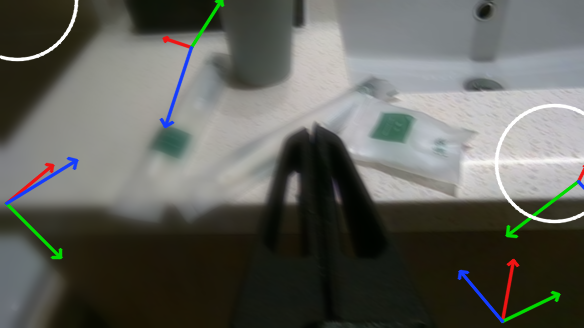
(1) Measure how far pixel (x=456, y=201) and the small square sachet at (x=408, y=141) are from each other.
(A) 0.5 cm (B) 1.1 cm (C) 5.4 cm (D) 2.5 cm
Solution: C
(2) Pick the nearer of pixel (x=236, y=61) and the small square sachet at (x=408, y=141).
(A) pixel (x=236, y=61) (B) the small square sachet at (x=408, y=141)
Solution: B
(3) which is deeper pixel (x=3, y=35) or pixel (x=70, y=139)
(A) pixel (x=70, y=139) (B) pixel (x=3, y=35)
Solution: B
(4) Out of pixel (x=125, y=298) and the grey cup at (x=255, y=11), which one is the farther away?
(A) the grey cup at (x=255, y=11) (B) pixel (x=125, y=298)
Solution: B
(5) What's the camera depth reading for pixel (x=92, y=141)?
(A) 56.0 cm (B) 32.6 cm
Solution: B
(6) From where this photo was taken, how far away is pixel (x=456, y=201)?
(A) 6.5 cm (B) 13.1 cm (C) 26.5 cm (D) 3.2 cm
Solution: C
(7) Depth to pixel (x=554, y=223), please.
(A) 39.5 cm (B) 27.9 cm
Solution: B
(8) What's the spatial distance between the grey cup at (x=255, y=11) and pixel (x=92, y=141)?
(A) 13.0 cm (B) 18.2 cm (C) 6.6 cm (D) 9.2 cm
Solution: B
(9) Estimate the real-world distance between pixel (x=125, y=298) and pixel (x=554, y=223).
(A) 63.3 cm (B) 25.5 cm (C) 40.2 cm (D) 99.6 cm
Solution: C
